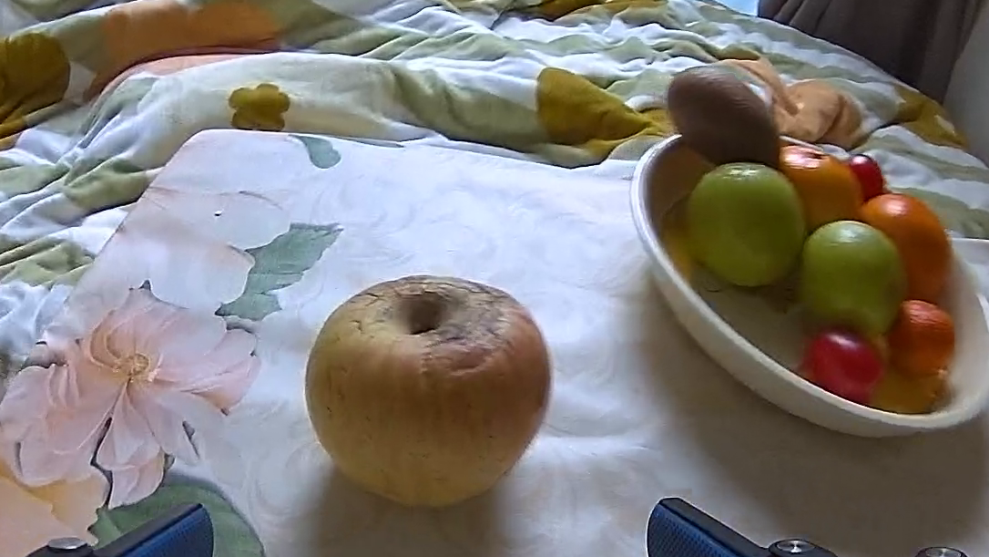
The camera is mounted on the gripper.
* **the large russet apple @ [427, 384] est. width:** 6.8 centimeters
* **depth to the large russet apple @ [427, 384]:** 17.5 centimeters
